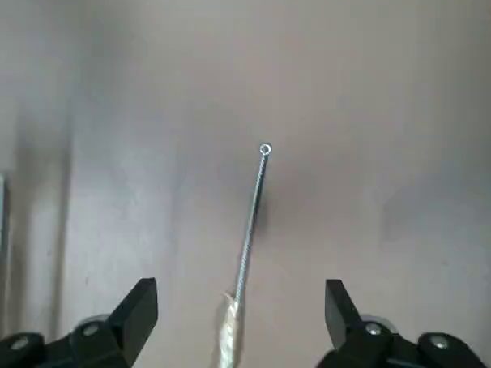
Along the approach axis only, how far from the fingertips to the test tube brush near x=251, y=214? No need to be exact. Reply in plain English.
Around 47mm to go.

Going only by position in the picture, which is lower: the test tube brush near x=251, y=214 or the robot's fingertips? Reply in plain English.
In the picture, the robot's fingertips appear lower than the test tube brush near x=251, y=214.

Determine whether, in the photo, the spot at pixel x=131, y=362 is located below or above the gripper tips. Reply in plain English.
The spot at pixel x=131, y=362 appears below the gripper tips in the photo.

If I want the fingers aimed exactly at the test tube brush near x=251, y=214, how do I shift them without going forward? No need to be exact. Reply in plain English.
Jog 3mm right and 24mm up.

